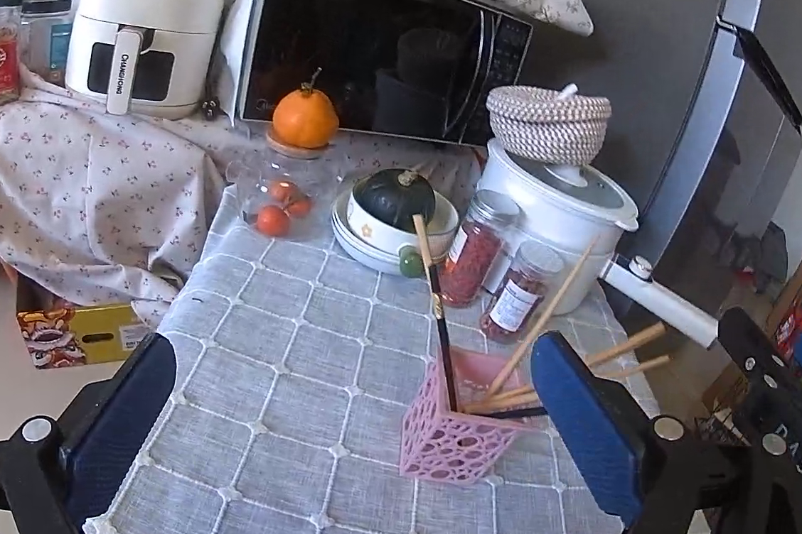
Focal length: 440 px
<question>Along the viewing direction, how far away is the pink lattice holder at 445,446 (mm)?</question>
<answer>Roughly 299 mm.</answer>
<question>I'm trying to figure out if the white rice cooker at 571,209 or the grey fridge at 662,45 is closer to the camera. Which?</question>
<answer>The white rice cooker, by the look of it.</answer>
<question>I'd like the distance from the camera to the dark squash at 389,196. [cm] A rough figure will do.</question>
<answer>Close to 57 cm.</answer>
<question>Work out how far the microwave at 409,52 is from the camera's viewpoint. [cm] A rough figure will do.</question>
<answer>Roughly 63 cm.</answer>
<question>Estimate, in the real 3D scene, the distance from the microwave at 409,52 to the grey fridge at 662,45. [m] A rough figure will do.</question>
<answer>It comes to 0.46 m.</answer>
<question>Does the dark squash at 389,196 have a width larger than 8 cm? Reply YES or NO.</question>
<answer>YES.</answer>
